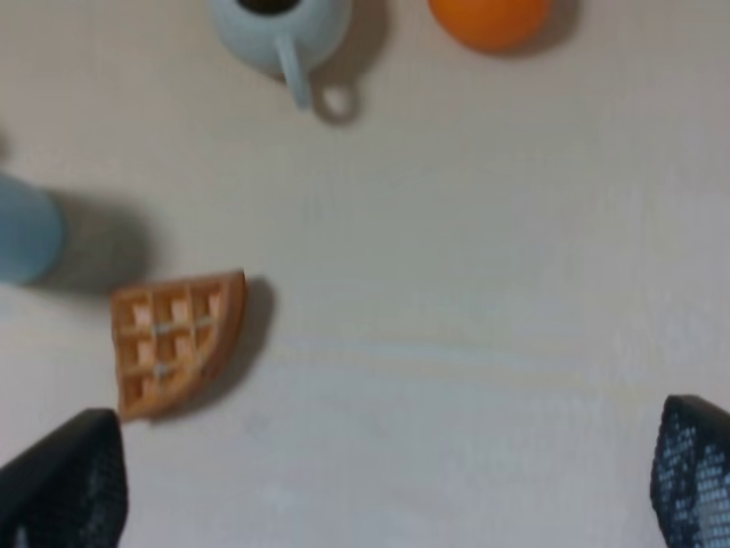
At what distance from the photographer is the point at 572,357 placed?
423 millimetres

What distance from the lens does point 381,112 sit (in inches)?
17.50

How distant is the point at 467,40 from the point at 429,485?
268 millimetres

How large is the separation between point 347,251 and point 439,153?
85 mm

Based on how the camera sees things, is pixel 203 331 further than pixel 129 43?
No

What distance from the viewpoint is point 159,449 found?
435 mm

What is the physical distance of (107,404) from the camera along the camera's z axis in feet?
1.442

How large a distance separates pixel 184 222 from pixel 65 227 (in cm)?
7.7

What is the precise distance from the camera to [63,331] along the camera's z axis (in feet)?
1.462

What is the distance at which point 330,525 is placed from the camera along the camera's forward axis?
1.387 ft

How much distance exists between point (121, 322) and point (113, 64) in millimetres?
173

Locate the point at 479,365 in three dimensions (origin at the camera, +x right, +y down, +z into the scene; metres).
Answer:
(0.069, 0.056, 0.426)

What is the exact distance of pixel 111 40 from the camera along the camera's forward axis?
18.14 inches

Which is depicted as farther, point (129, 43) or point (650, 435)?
point (129, 43)

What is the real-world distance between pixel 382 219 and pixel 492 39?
0.407 ft

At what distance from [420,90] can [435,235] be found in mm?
94

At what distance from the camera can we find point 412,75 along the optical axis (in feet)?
1.461

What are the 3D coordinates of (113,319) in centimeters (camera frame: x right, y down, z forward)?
(-15.0, 2.6, 41.4)

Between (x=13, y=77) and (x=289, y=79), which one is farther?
(x=13, y=77)

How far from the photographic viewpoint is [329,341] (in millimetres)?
434

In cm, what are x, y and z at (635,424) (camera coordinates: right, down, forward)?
(16.0, 8.9, 41.7)
